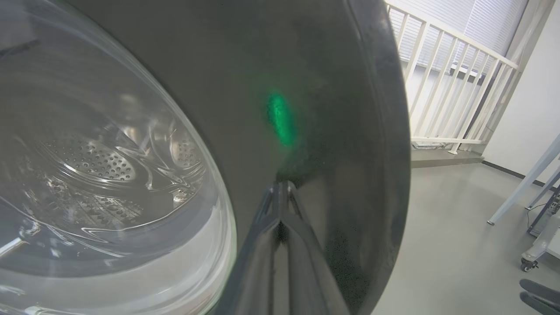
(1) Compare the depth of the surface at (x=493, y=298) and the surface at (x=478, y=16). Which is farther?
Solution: The surface at (x=478, y=16).
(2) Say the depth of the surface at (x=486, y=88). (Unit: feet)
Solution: 6.1 feet.
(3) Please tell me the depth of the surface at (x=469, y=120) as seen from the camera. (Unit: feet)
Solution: 6.5 feet.
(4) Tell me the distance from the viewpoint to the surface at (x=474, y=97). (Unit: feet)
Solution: 6.2 feet.
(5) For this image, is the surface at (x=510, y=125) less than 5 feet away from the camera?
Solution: No.
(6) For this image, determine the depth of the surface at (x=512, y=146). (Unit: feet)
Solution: 6.1 feet.
